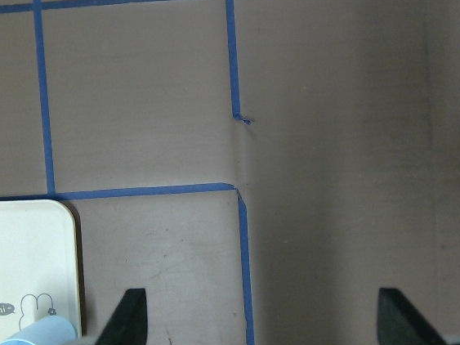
Along the approach direction, how far is the cup near (50,333) past the fingertips, in metres?
Answer: 0.258 meters
In this wrist-cam shot, is the cup near (50,333) right of the fingers? Yes or no?
Answer: no
